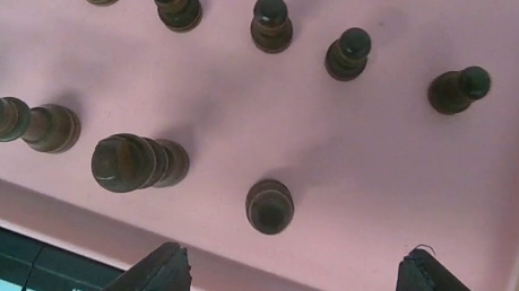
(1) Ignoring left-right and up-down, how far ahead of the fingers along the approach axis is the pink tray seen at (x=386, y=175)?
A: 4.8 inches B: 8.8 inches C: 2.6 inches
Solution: C: 2.6 inches
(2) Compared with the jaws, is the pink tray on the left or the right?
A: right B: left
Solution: A: right
